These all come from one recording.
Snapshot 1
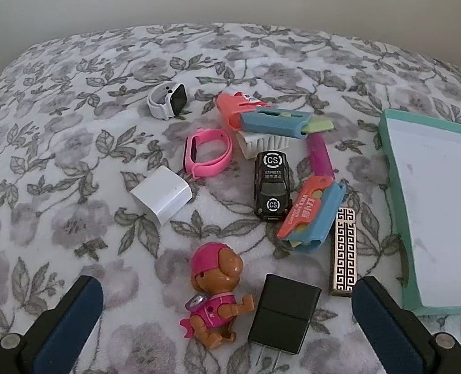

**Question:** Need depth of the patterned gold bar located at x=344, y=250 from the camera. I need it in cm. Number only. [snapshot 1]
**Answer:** 22.4

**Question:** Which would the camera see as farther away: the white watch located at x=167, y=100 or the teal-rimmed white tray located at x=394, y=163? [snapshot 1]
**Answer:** white watch

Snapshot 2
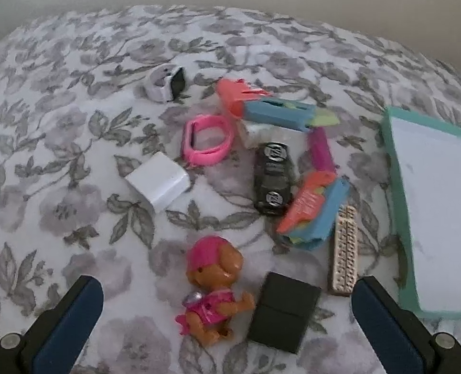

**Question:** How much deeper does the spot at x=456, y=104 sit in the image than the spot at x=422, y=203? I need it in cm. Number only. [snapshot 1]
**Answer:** 10.1

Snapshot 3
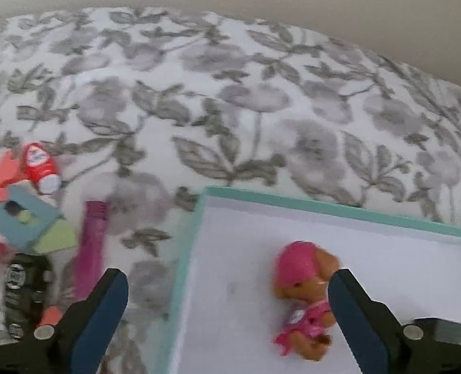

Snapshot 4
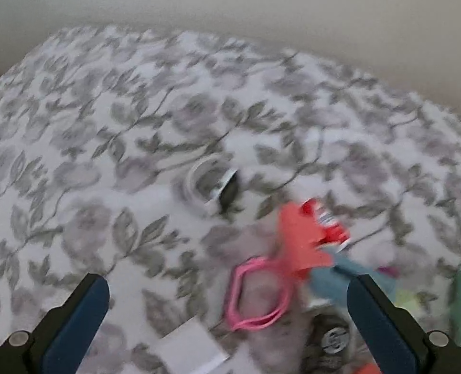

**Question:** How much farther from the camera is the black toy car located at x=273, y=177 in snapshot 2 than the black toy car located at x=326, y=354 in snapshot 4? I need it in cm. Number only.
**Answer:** 6.9

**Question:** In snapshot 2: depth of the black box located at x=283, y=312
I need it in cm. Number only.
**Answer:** 18.3

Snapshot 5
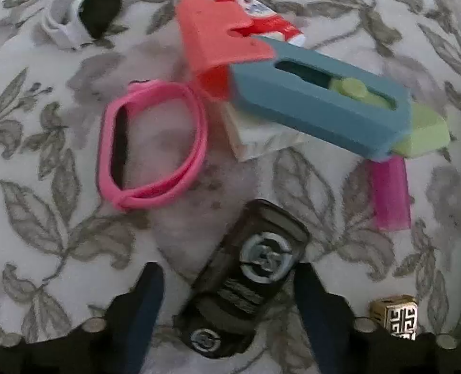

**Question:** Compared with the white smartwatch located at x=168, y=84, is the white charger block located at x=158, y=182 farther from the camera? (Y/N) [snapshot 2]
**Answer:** N

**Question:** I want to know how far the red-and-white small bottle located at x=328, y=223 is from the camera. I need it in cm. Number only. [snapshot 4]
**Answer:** 24.8

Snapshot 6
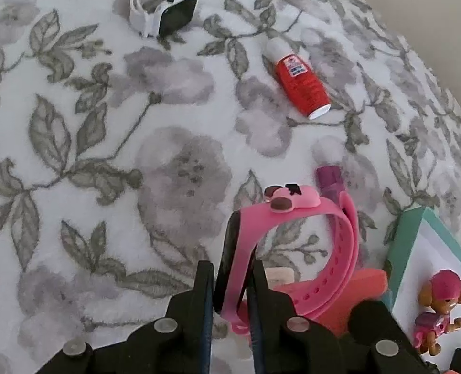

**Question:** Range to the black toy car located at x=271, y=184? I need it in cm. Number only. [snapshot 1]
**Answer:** 26.0

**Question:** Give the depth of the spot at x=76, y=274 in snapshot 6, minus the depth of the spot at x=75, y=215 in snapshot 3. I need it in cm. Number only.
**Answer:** -7.4

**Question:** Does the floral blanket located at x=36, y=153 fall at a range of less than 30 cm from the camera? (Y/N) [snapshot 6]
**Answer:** Y

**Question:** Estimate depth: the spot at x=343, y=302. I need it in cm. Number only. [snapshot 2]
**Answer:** 21.1

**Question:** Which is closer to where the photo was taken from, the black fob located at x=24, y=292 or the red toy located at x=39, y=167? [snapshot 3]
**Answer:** black fob

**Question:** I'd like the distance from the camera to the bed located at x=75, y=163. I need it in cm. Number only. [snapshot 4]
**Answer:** 32.4

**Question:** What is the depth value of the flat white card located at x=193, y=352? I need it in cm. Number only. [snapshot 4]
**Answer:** 18.8

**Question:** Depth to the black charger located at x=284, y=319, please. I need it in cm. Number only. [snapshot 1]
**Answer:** 18.4

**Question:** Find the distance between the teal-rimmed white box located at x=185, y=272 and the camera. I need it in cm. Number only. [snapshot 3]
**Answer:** 18.2

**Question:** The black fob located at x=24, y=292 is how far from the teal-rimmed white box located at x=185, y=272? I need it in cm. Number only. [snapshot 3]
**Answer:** 12.3

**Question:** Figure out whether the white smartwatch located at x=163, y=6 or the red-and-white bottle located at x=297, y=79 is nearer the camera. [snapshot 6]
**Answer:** white smartwatch

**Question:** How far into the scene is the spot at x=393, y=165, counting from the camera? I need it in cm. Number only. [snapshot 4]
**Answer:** 30.2

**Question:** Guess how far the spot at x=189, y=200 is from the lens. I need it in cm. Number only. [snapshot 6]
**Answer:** 17.9

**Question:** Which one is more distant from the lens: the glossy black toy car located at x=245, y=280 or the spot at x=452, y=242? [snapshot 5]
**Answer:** spot at x=452, y=242

